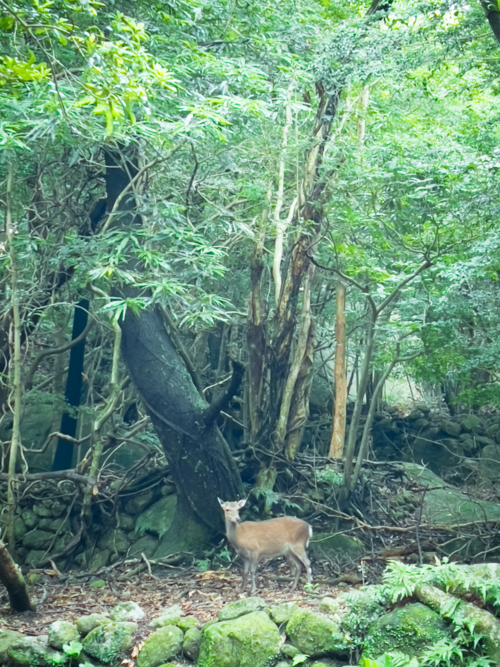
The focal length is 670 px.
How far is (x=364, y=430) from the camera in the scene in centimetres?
929

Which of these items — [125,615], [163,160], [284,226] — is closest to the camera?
[125,615]

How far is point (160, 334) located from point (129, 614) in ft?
12.6

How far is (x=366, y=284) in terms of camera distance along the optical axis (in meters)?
9.79

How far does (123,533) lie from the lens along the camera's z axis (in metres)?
9.94

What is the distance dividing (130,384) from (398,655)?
740cm

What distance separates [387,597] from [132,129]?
4.94m

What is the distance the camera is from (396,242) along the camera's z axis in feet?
34.1

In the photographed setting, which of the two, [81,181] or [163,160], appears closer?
[163,160]

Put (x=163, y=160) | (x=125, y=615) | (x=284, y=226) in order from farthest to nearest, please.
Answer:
(x=284, y=226)
(x=163, y=160)
(x=125, y=615)

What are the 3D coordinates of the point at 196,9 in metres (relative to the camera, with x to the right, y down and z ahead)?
(-0.57, -3.45, 7.22)

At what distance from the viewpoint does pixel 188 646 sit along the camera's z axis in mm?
5885

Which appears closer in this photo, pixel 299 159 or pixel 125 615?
pixel 125 615

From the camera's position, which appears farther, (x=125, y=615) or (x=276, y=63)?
(x=276, y=63)

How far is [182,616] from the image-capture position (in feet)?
21.9

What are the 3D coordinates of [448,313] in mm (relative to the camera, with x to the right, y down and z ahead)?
(2817, -287, 9527)

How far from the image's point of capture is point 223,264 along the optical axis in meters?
11.2

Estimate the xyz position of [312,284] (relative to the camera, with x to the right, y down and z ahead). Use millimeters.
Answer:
(1058, -830, 11388)

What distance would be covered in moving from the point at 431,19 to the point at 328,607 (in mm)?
6655

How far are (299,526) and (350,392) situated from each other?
24.8 ft

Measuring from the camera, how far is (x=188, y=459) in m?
9.21

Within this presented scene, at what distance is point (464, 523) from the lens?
8.71m

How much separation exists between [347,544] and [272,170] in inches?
211
